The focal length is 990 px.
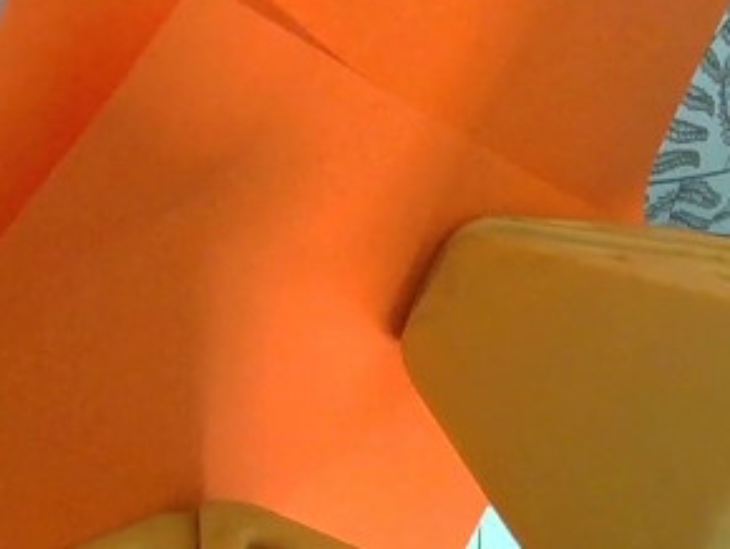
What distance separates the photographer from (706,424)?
3.29 inches

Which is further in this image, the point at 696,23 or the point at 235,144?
the point at 696,23

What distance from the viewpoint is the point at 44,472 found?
0.08 metres

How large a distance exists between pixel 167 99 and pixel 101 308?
17 mm

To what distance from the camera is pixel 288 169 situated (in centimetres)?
8.3

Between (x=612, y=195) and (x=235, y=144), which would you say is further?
(x=612, y=195)

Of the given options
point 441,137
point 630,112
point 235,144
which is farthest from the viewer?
point 630,112

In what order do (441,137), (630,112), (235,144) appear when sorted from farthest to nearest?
(630,112) → (441,137) → (235,144)

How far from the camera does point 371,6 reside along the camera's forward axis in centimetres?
8.3

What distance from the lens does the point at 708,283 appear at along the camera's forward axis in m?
0.09

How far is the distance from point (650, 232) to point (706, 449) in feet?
0.13

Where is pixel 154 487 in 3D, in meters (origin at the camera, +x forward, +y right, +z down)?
(0.087, -0.018, 0.019)

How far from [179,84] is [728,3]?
0.291 feet

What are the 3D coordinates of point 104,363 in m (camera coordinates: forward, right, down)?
(0.076, -0.020, 0.007)

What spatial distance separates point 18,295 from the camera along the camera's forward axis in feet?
0.22

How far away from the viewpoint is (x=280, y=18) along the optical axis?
0.08 metres

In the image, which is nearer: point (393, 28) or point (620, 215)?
point (393, 28)

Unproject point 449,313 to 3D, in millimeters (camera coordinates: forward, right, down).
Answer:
(99, 8, 4)

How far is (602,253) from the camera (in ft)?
0.31

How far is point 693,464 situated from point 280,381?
34 millimetres

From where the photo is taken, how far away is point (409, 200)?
0.10m

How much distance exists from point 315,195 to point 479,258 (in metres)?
0.02
